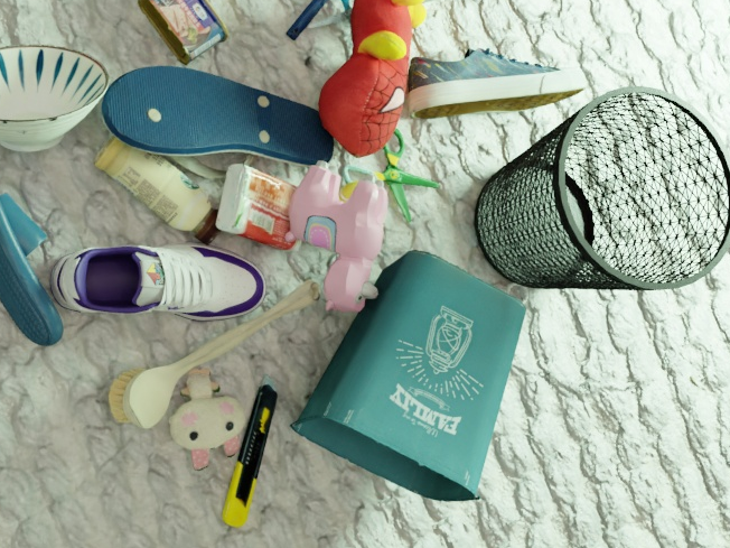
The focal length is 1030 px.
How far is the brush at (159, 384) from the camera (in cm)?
115.0
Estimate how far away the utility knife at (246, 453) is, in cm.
117.8
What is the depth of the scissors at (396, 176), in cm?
126.2
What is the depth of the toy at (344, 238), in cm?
115.3
